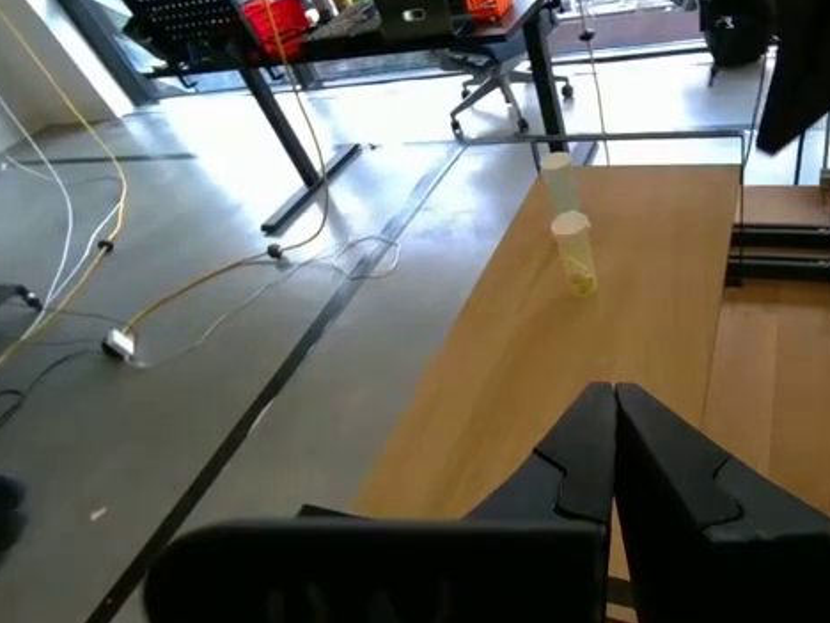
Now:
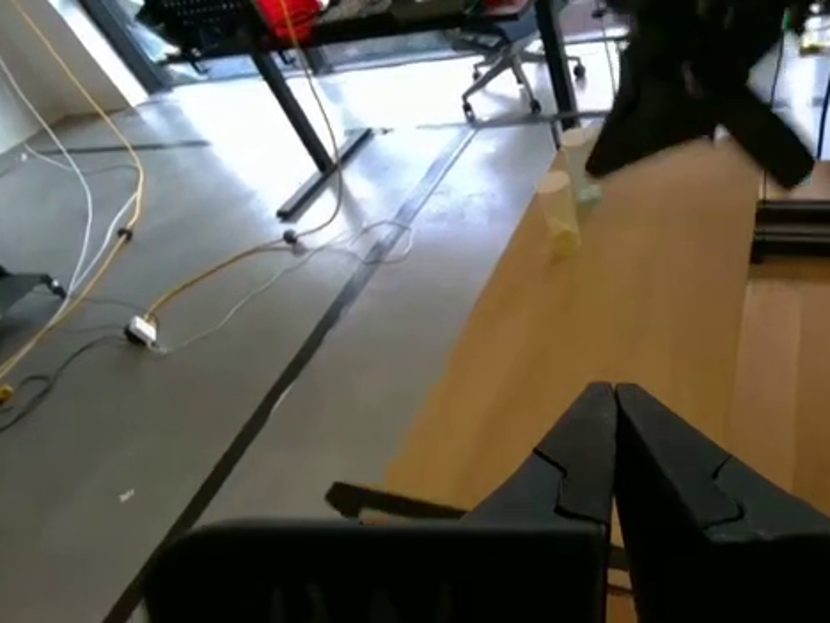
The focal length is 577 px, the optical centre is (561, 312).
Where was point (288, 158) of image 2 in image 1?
[274, 172]
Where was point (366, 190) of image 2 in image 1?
[352, 205]
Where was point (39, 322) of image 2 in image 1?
[13, 334]
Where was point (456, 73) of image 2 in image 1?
[445, 91]
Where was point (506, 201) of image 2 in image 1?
[492, 218]
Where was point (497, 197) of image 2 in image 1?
[484, 215]
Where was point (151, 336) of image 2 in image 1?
[129, 350]
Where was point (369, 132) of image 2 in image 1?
[357, 147]
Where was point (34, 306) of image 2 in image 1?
[8, 318]
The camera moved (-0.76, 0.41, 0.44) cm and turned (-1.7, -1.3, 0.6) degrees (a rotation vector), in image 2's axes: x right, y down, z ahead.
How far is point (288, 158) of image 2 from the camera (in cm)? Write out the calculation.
In image 1: (274, 172)
Lens distortion: small
Corrected for the turn = (274, 172) rotated by (1.7, 1.3, -0.6) degrees = (287, 158)
Parallax in x = 287 - 288 = -1 px, too small to triangulate
Estimated depth ≈ 337.9 cm
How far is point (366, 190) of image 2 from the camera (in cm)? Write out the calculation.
In image 1: (352, 205)
Lens distortion: small
Corrected for the turn = (352, 205) rotated by (1.7, 1.3, -0.6) degrees = (364, 190)
Parallax in x = 364 - 366 = -2 px, too small to triangulate
Estimated depth ≈ 291.0 cm
